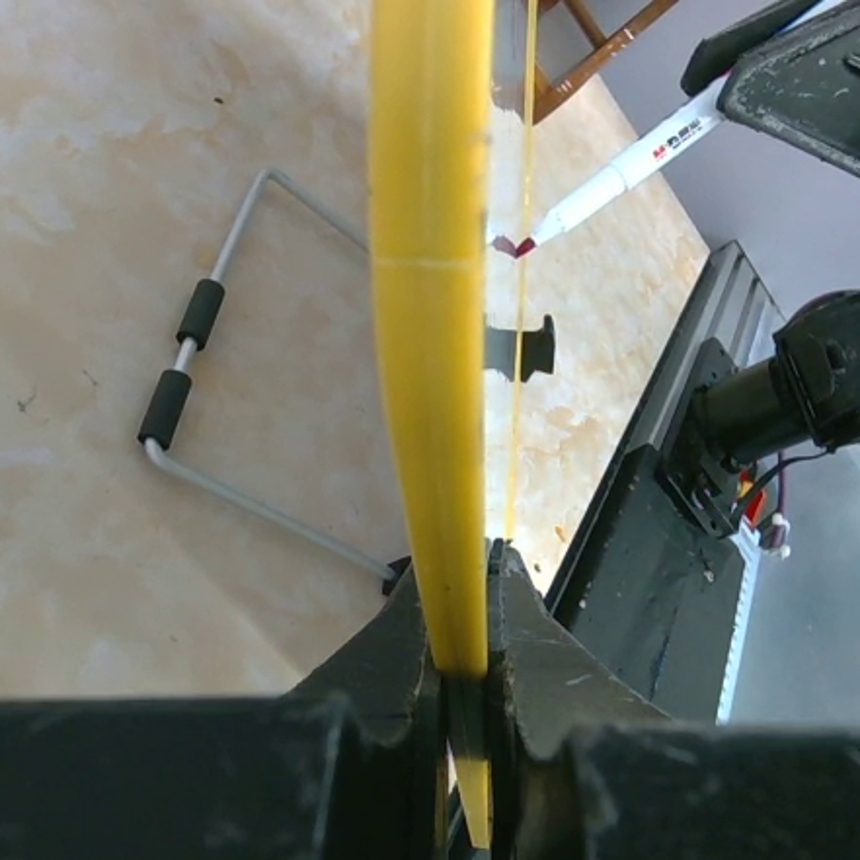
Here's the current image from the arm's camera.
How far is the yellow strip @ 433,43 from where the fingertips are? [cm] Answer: About 11.0 cm.
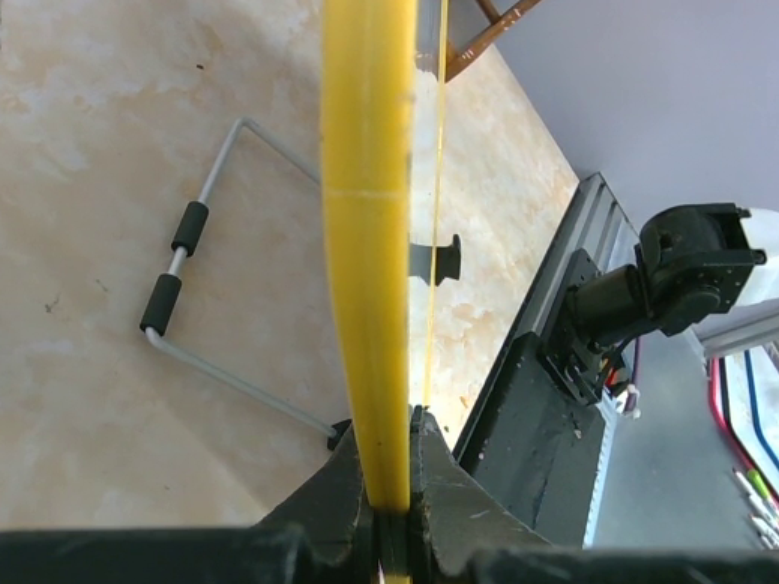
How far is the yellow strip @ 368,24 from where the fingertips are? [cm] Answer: About 10.8 cm.
